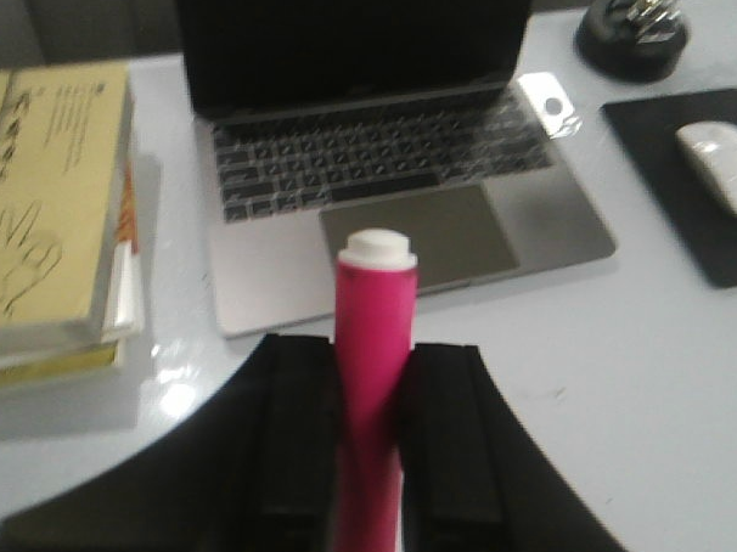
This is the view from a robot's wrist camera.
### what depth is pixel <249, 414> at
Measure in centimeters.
9.1 centimeters

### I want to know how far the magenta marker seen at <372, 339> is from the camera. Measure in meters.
0.106 meters

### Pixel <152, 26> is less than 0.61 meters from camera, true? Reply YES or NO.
NO

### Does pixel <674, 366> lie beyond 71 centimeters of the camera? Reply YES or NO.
NO

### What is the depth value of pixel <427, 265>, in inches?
17.4 inches

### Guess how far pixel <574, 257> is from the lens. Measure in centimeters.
45.5 centimeters

